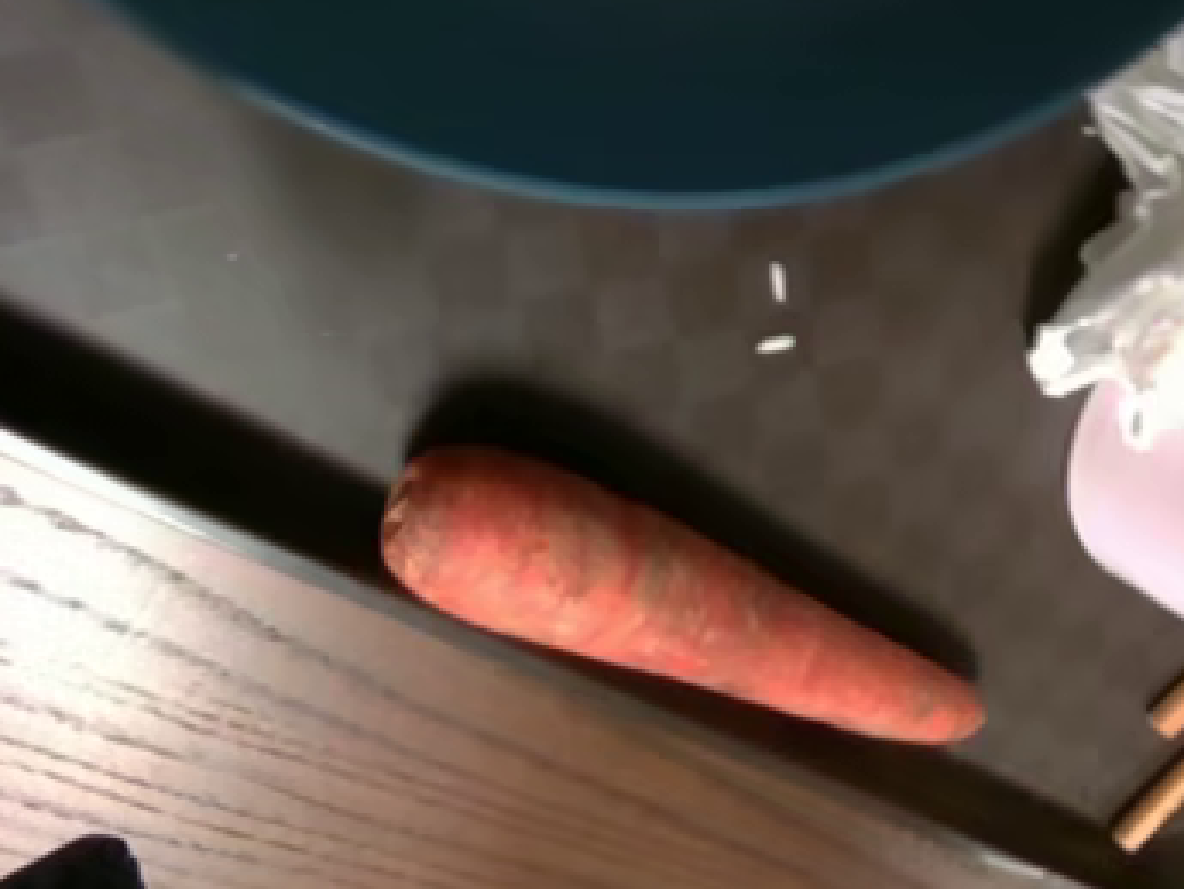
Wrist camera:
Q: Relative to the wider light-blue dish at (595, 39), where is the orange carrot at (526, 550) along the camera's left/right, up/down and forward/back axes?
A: 12 mm to the left, 67 mm down, 29 mm forward
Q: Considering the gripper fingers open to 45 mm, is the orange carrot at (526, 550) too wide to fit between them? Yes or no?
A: No
